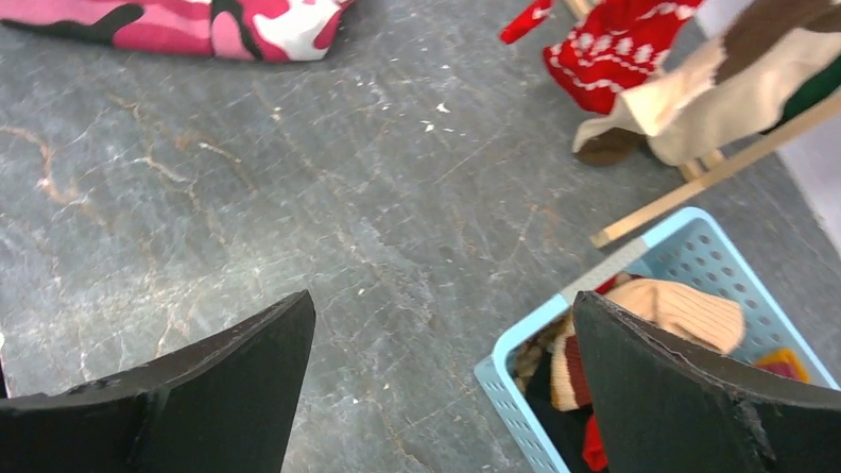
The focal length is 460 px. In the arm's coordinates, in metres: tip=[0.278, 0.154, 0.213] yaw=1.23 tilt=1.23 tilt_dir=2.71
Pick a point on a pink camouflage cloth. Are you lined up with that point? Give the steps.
Pink camouflage cloth: at (267, 27)
Spot straight below the gripper: (375, 360)
Gap right in the image ≈ -0.104 m
Gap up in the image ≈ 0.251 m
Image right, in the arm's axes = (cos(yaw), sin(yaw)) = (cos(1.23), sin(1.23)) = (0.334, 0.942)
Image up, in the arm's axes = (-sin(yaw), cos(yaw)) = (-0.942, 0.334)
Move = gap right · image right + gap up · image up = -0.104 · (0.334, 0.942) + 0.251 · (-0.942, 0.334) = (-0.271, -0.014) m
Goal = tip + move = (0.278, 0.154) + (-0.271, -0.014) = (0.007, 0.140) m
Distance to move = √((-0.271)² + (-0.014)²) = 0.271 m
Lined up (within 0.02 m)? 0.271 ≥ 0.02, so no
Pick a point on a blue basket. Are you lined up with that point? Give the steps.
Blue basket: at (686, 252)
Spot straight below the gripper: (375, 360)
Gap right in the image ≈ 0.238 m
Gap up in the image ≈ 0.086 m
Image right, in the arm's axes = (cos(yaw), sin(yaw)) = (cos(1.23), sin(1.23)) = (0.334, 0.942)
Image up, in the arm's axes = (-sin(yaw), cos(yaw)) = (-0.942, 0.334)
Move = gap right · image right + gap up · image up = 0.238 · (0.334, 0.942) + 0.086 · (-0.942, 0.334) = (-0.002, 0.253) m
Goal = tip + move = (0.278, 0.154) + (-0.002, 0.253) = (0.276, 0.407) m
Distance to move = √((-0.002)² + 0.253²) = 0.253 m
Lined up (within 0.02 m)? 0.253 ≥ 0.02, so no
